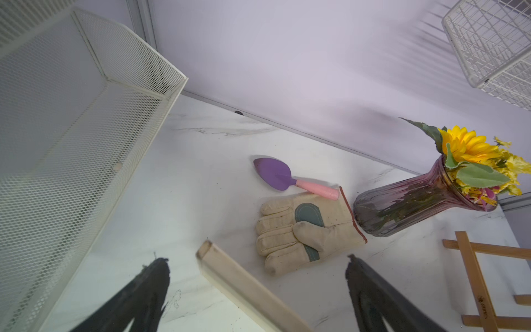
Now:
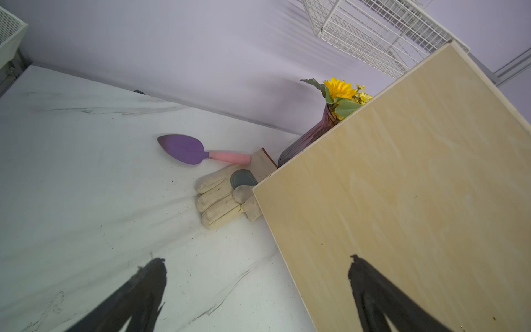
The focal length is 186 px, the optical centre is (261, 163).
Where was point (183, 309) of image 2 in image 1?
out of view
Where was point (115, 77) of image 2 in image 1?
[223, 99]
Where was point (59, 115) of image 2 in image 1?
[183, 134]
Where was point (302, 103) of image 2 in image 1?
[404, 133]
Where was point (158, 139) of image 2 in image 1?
[254, 161]
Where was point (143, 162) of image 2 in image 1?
[240, 183]
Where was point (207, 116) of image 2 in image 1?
[295, 139]
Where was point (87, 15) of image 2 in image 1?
[213, 51]
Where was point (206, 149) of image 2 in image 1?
[293, 176]
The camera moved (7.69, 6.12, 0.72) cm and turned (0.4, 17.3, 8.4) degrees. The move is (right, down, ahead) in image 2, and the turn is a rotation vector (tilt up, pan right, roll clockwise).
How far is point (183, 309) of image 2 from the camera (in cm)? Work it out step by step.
Match in image 1: out of view, so can't triangulate
Depth ≈ 29.2 cm
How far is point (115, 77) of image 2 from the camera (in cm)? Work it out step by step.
Match in image 1: (223, 99)
Lens distortion: small
Corrected for the turn = (223, 99) rotated by (-0.4, -17.3, -8.4) degrees = (148, 104)
Parallax in x = 148 - 115 = 33 px
Pixels from centre = 148 - 261 = -113 px
Depth = (focal length × move right - pixels from centre × move ahead) / parallax = (186 × 7.69 - (-113) × 0.72) / 33 = (1430.34 - (-81.36)) / 33 = 1511.7 / 33 = 45.8 cm
